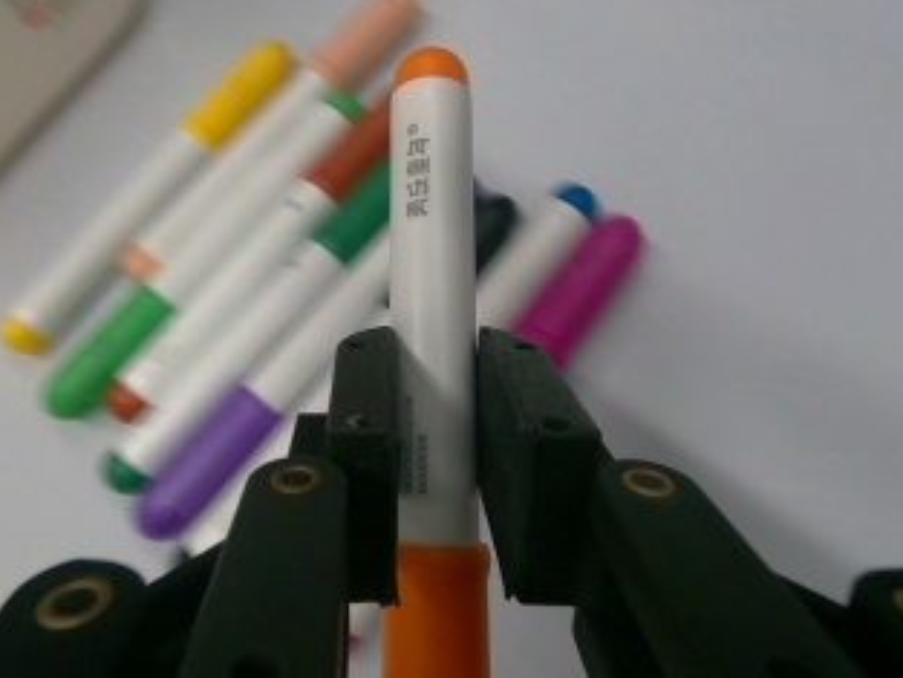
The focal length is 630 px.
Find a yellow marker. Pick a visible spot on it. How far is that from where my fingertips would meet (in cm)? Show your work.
Where the fingertips would meet: pixel (421, 368), depth ~ 11.2 cm
Yellow marker: pixel (64, 287), depth ~ 20.0 cm
Ahead = object depth - fingertip depth = 20.0 - 11.2 = 8.8 cm
Right of the fingertips ~ -10.7 cm
Down from the fingertips ~ -2.1 cm
Total distance = sqrt(ahead**2 + right**2 + down**2) = sqrt(8.8**2 + (-10.7)**2 + (-2.1)**2) = 14.0 cm
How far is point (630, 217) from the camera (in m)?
0.18
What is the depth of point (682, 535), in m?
0.06
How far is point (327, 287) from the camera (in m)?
0.18
